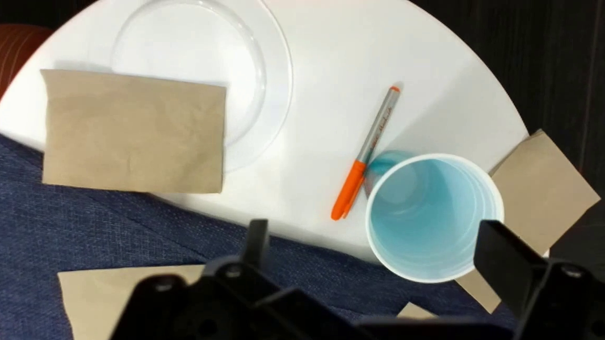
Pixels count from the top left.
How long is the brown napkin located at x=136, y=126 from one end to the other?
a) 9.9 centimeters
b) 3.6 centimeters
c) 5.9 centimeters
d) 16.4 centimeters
d)
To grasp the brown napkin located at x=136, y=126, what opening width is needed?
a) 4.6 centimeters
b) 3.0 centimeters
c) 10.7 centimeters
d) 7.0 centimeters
c)
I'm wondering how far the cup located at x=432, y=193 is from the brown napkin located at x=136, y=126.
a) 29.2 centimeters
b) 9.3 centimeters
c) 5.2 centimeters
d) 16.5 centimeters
a)
